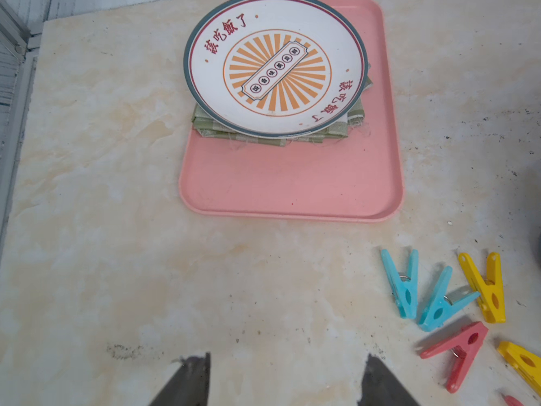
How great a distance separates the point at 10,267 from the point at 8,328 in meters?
0.051

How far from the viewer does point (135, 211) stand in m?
0.270

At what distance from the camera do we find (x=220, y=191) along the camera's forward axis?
273 millimetres

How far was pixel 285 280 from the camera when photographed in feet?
0.780

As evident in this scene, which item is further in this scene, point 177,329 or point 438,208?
point 438,208

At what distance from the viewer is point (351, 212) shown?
10.19 inches

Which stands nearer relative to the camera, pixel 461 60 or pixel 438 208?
pixel 438 208

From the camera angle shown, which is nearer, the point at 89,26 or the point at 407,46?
the point at 407,46

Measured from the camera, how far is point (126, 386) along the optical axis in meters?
0.212

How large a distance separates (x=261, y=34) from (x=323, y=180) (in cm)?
18.7

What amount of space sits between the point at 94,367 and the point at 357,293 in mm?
222

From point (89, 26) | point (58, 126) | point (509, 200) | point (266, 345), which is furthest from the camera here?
point (89, 26)

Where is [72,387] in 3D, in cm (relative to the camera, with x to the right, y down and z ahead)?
(-15.5, 13.5, 21.4)

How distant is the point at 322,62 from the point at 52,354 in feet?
1.209

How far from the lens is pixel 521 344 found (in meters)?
0.211

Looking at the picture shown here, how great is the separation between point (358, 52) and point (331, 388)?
306mm

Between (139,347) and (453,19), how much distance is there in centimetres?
49.8

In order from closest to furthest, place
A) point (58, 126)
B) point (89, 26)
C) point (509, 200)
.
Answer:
point (509, 200)
point (58, 126)
point (89, 26)

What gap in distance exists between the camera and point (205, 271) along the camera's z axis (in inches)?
9.61

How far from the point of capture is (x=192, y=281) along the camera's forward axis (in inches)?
9.49

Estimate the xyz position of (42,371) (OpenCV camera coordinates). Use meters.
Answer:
(-0.183, 0.126, 0.219)

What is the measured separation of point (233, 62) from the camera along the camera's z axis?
1.030 feet

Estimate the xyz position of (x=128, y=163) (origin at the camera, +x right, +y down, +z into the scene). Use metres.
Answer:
(-0.150, -0.039, 0.293)
